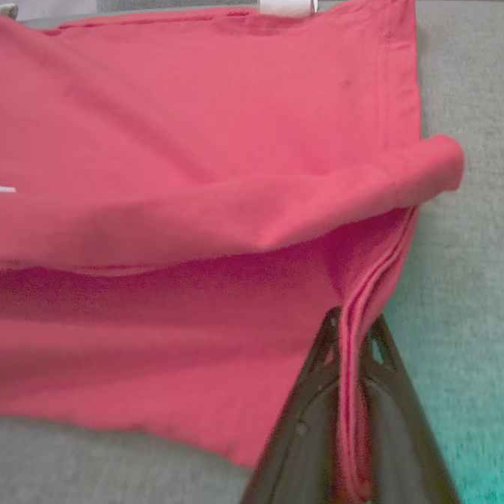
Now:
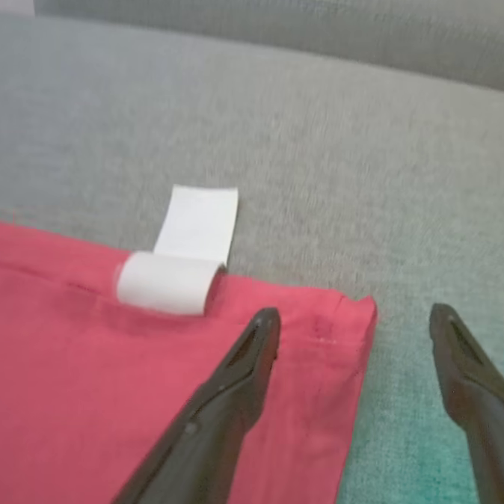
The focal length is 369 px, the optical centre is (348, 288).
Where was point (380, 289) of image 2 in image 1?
out of view
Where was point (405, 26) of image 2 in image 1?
out of view
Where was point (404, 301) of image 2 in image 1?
out of view
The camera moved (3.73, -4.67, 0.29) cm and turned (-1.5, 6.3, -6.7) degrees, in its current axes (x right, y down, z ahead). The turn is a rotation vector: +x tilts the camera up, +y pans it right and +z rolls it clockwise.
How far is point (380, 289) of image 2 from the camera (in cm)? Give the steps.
In image 1: out of view, so can't triangulate
Depth ≈ 13.6 cm
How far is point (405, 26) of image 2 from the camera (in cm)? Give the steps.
In image 1: out of view, so can't triangulate
Depth ≈ 31.0 cm
